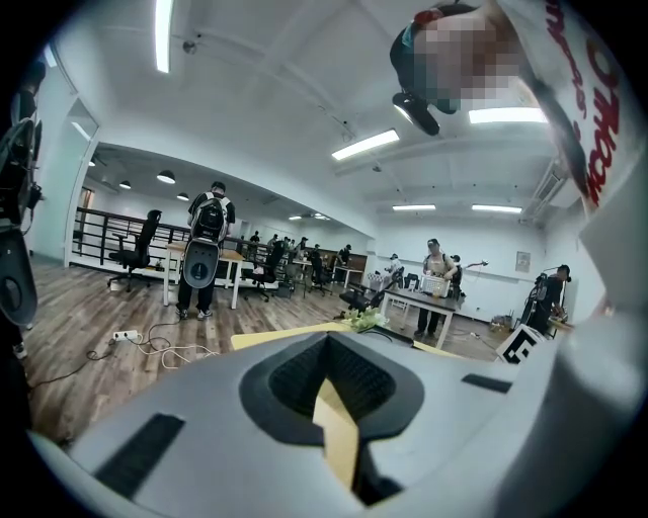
> Need depth of the surface at 320,293 from the camera.
Options: 7.8 ft | 4.8 ft | 12.7 ft
12.7 ft
> Depth reading at the surface at 325,241?
Options: 33.1 ft | 18.5 ft
18.5 ft
> Is the surface at 390,248 nearer the camera than the surface at 231,255, or is it the reverse?
Options: the surface at 390,248 | the surface at 231,255
the surface at 231,255
